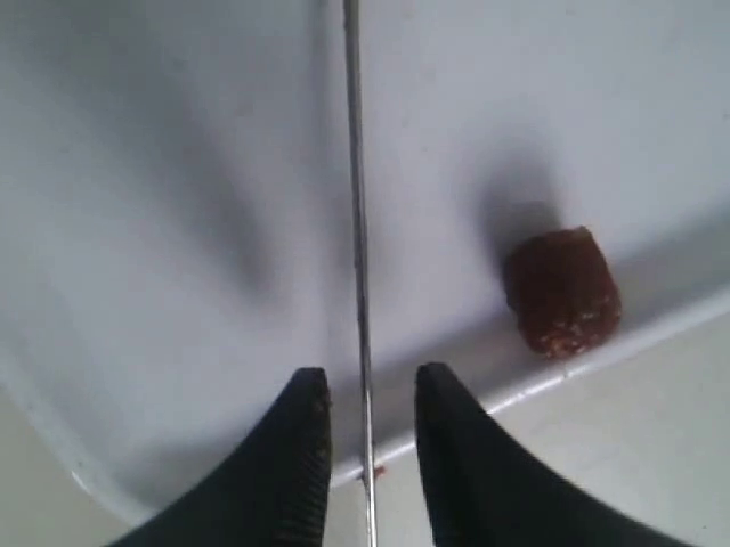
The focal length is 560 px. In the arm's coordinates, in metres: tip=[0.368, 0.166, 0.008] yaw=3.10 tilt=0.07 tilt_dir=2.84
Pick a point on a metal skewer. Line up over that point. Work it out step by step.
Metal skewer: at (366, 430)
Where the gripper would land: (362, 356)
Offset right in the picture ≈ 0.001 m
Offset up in the picture ≈ -0.017 m
Picture right, in the arm's axes = (cos(yaw), sin(yaw)) = (cos(3.10), sin(3.10)) = (-0.999, 0.042)
Picture up, in the arm's axes = (-sin(yaw), cos(yaw)) = (-0.042, -0.999)
Move = offset right × picture right + offset up × picture up = 0.001 × (-0.999, 0.042) + (-0.017) × (-0.042, -0.999) = (0.000, 0.017) m
New position = tip + move = (0.368, 0.166) + (0.000, 0.017) = (0.368, 0.183) m
Distance to move = √(0.000² + 0.017²) = 0.017 m
Lined up already (within 0.02 m)? 0.017 < 0.02, so yes
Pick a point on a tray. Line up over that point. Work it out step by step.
Tray: at (176, 272)
Where the gripper would land: (362, 356)
Offset right in the picture ≈ -0.043 m
Offset up in the picture ≈ 0.023 m
Picture right, in the arm's axes = (cos(yaw), sin(yaw)) = (cos(3.10), sin(3.10)) = (-0.999, 0.042)
Picture up, in the arm's axes = (-sin(yaw), cos(yaw)) = (-0.042, -0.999)
Move = offset right × picture right + offset up × picture up = -0.043 × (-0.999, 0.042) + 0.023 × (-0.042, -0.999) = (0.042, -0.025) m
New position = tip + move = (0.368, 0.166) + (0.042, -0.025) = (0.410, 0.141) m
Distance to move = √(0.042² + (-0.025)²) = 0.049 m
Lined up already (within 0.02 m)? 0.049 ≥ 0.02, so no
